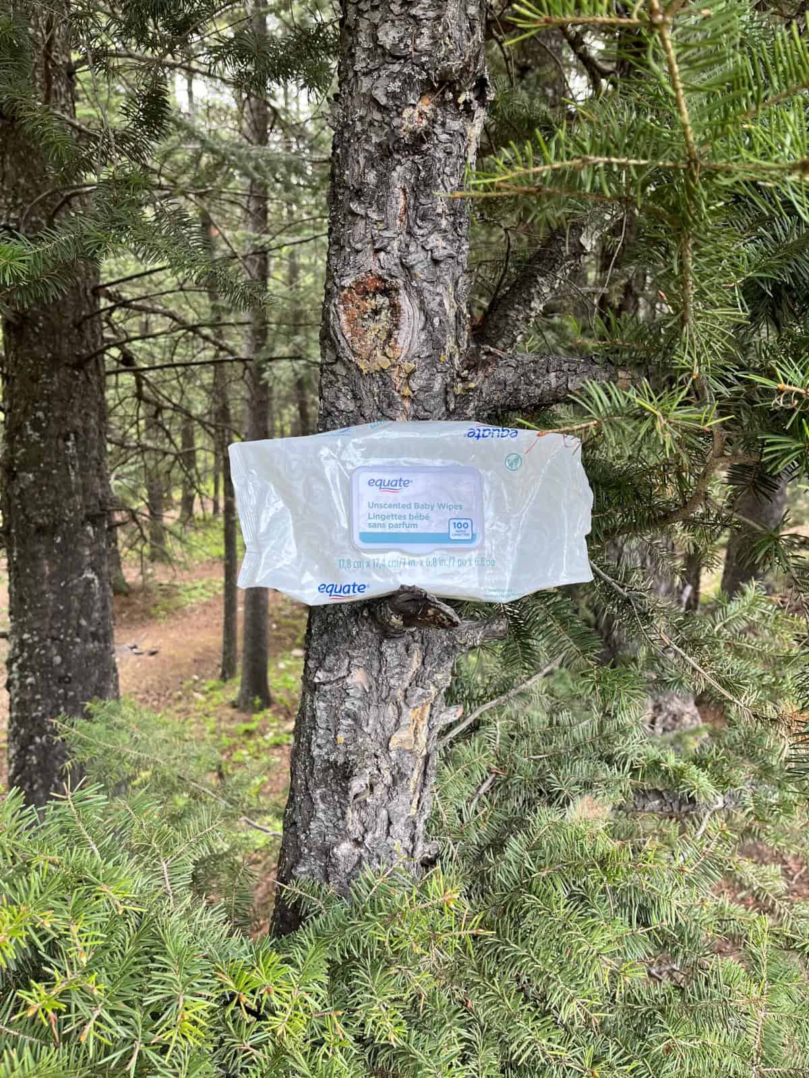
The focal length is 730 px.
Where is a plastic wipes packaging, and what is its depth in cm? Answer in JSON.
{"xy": [411, 512], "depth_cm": 57.5}
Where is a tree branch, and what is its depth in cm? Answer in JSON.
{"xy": [522, 380], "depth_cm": 58.8}
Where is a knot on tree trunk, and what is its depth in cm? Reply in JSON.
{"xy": [435, 617], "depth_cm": 53.8}
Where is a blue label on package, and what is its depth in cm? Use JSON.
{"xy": [416, 508], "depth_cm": 57.5}
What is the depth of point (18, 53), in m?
0.736
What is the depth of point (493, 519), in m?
0.582
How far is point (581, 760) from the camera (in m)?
0.720
